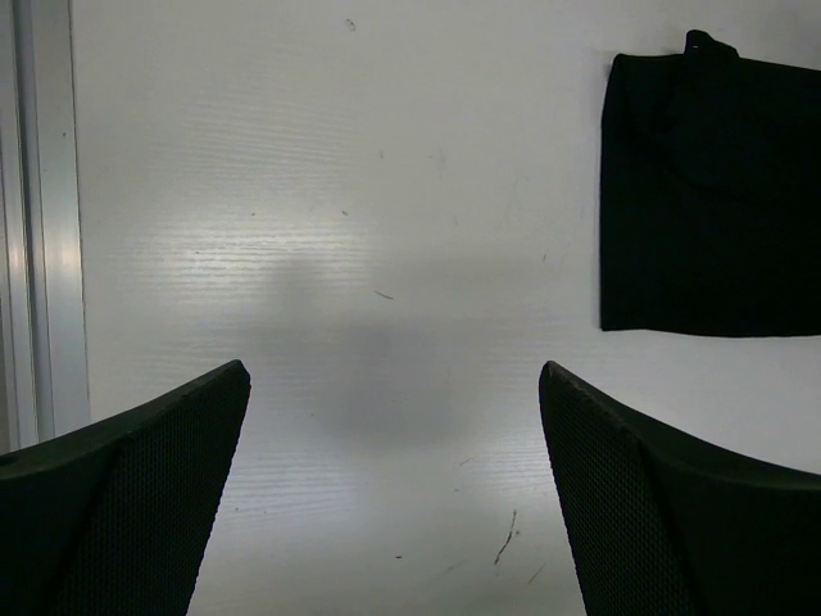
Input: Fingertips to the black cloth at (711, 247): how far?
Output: roughly 0.329 metres
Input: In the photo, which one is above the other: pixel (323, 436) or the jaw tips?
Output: the jaw tips
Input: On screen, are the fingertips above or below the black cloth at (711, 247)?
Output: below
